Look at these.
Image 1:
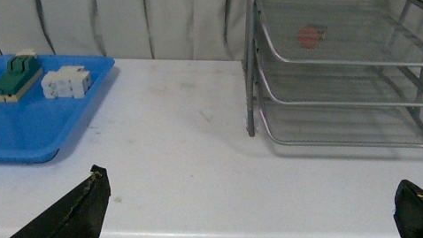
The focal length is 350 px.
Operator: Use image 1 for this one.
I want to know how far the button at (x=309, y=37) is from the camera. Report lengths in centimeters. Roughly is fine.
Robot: 67 cm
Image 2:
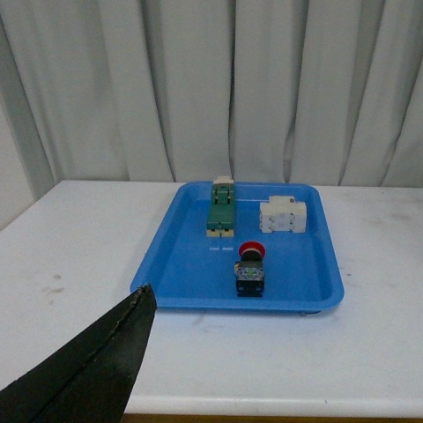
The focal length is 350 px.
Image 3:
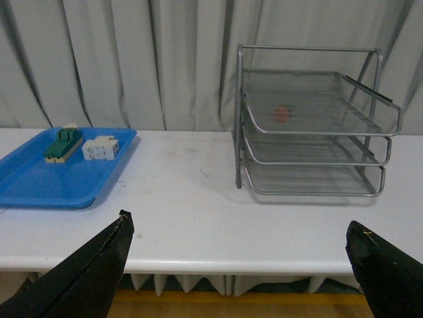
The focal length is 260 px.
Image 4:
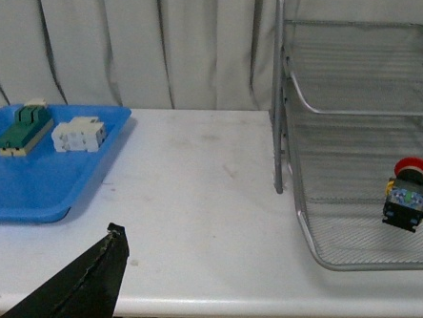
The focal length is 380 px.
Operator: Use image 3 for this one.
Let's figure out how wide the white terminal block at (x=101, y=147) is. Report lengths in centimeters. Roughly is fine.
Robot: 8 cm
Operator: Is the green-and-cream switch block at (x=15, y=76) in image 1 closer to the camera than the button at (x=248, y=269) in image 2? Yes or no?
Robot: no
